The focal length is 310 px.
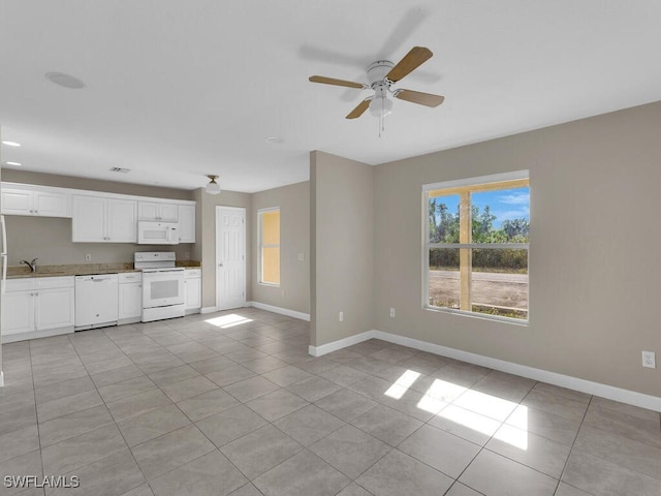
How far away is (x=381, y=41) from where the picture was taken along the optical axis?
6.04 feet

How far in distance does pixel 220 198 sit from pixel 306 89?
15.7 feet

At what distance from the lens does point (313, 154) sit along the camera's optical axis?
3982 millimetres

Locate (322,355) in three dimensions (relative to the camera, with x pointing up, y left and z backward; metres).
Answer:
(-1.36, 0.10, -3.96)

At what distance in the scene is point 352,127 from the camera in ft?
10.4

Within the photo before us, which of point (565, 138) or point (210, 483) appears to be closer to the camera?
point (210, 483)

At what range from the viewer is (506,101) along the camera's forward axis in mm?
2627

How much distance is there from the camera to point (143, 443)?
7.26 ft

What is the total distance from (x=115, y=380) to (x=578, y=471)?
13.0 feet

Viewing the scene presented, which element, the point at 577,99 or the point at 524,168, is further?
the point at 524,168

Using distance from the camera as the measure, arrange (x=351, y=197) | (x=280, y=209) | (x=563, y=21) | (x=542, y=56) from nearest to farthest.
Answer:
(x=563, y=21) < (x=542, y=56) < (x=351, y=197) < (x=280, y=209)

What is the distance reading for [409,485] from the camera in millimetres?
1830

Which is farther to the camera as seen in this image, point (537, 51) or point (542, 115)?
point (542, 115)

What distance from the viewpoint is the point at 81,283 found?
5039 millimetres

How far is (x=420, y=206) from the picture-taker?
4.16 m

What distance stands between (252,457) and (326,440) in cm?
52

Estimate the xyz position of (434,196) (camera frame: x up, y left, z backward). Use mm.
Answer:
(677, -1374, -4160)

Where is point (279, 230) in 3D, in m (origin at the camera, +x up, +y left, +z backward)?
(0.35, 1.05, -6.47)

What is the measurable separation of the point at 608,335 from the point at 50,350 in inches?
252

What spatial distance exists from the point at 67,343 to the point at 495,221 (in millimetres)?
5948

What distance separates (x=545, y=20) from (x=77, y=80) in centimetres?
303

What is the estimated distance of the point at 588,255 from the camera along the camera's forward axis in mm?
2955

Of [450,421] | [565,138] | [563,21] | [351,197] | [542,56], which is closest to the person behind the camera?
[563,21]
